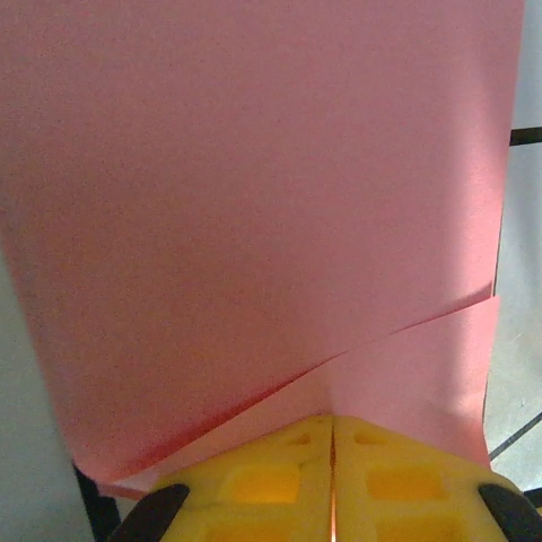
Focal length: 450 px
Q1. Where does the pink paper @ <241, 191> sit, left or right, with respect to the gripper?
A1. Left.

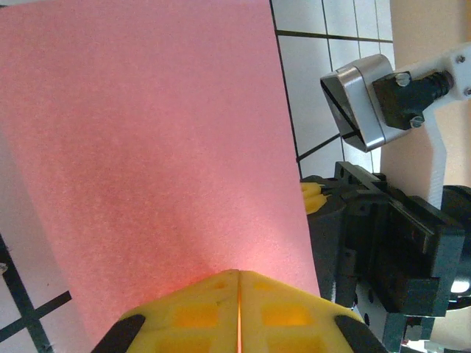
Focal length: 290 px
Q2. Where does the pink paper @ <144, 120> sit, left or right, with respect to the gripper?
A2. Left.

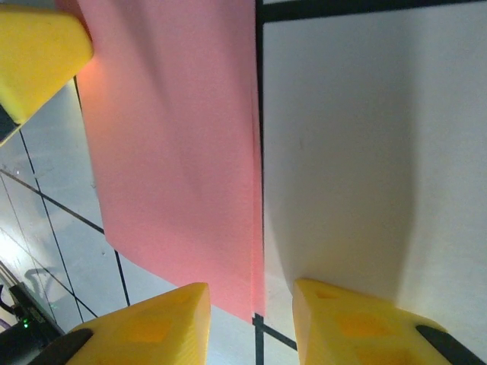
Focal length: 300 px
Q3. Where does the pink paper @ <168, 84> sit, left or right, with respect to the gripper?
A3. Left.

